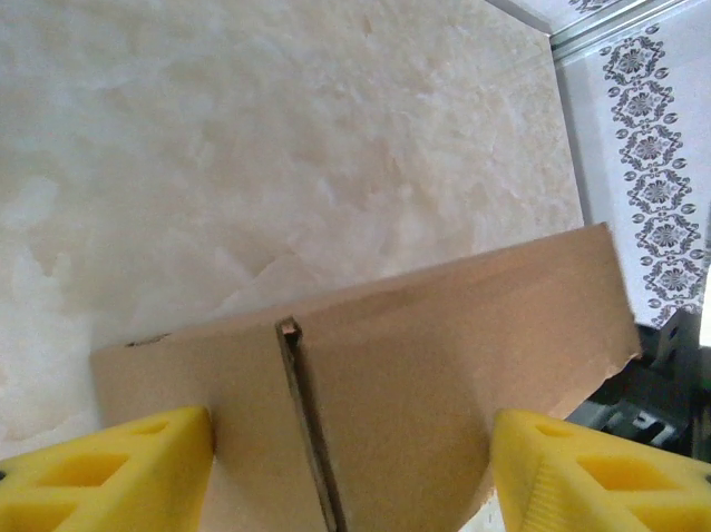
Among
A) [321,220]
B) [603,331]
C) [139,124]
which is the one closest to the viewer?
[603,331]

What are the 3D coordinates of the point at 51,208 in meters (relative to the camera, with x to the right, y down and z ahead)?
(-0.127, -0.024, 0.180)

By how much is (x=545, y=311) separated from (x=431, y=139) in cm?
26.5

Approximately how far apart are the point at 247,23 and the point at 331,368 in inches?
9.94

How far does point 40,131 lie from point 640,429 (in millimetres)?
267

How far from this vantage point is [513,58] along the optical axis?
50.4cm

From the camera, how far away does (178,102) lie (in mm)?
224

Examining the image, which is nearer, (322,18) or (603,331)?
(603,331)

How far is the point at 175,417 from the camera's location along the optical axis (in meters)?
0.083

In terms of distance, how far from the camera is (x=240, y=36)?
25.6 cm

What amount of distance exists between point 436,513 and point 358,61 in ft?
1.014

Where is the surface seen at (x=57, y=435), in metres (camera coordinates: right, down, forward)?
(-0.119, 0.068, 0.170)

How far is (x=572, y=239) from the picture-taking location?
0.531 ft

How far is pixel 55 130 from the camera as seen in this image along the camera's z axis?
0.606 ft

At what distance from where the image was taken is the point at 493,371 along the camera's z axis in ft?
0.359

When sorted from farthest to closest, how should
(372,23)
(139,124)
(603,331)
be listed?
(372,23), (139,124), (603,331)

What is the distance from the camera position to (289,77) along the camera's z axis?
0.276 meters

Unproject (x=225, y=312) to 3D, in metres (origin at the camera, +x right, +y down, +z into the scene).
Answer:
(-0.067, 0.024, 0.226)

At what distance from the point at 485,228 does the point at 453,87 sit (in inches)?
5.29

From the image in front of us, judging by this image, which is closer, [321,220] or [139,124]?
[139,124]

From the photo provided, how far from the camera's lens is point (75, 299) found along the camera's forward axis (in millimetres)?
181

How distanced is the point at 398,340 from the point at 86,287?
0.156 metres

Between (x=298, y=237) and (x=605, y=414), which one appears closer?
(x=605, y=414)
